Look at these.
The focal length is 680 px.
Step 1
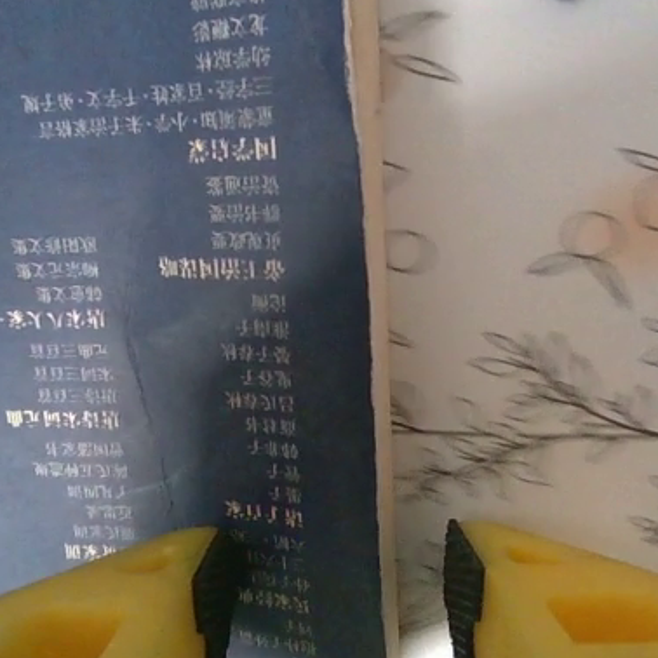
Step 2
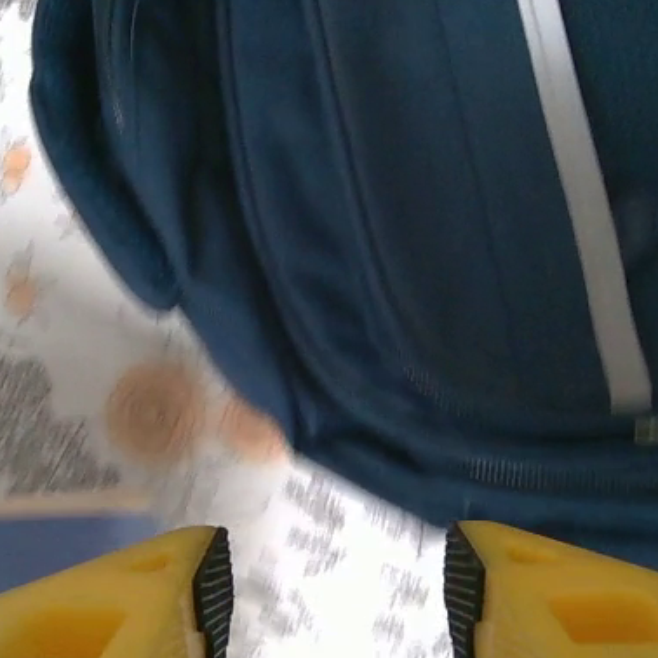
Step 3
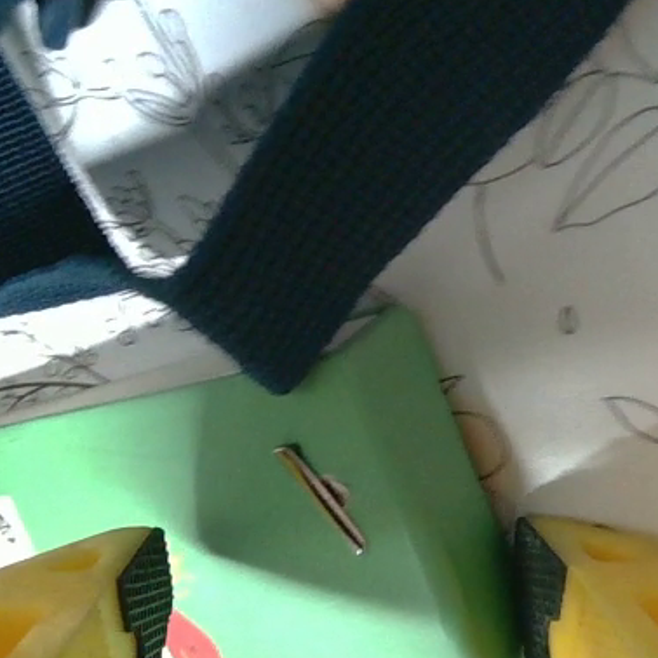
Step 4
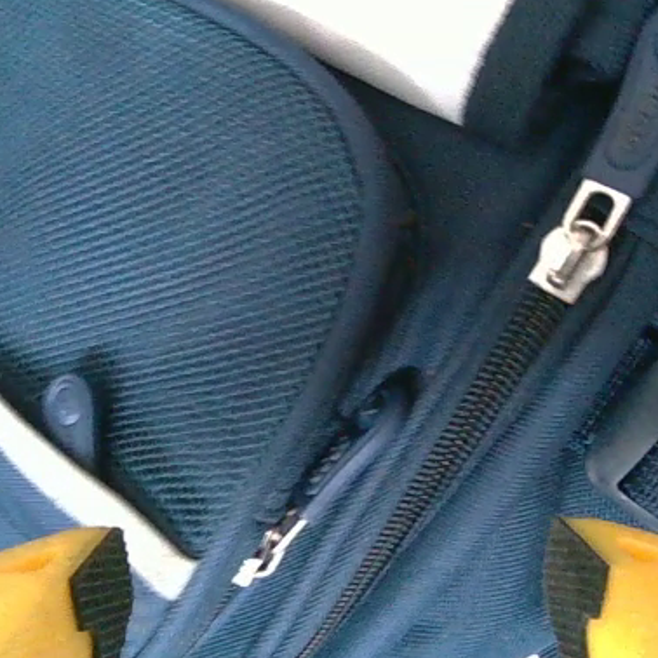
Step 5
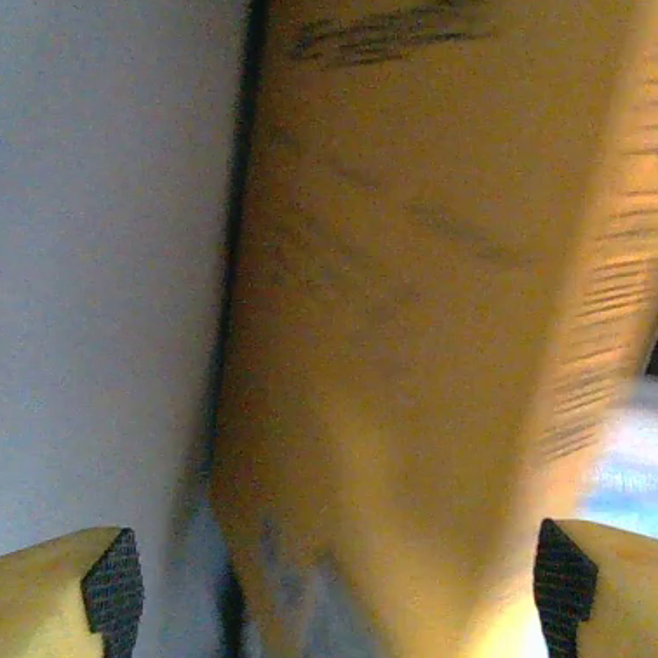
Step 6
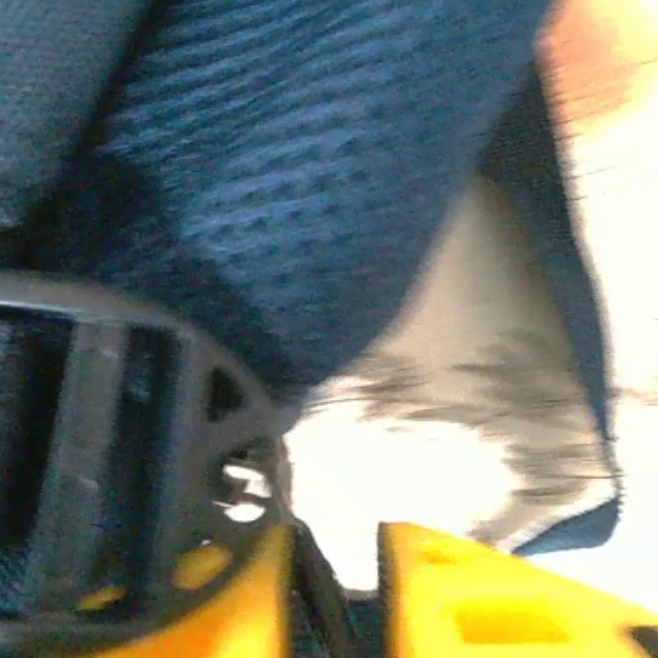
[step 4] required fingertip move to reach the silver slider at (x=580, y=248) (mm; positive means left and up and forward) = (-38, 34, 28)
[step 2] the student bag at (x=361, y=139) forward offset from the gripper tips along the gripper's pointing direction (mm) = 111
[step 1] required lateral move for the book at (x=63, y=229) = left
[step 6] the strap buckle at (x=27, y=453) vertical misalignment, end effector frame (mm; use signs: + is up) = 28
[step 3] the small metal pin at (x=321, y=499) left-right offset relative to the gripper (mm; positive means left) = 2
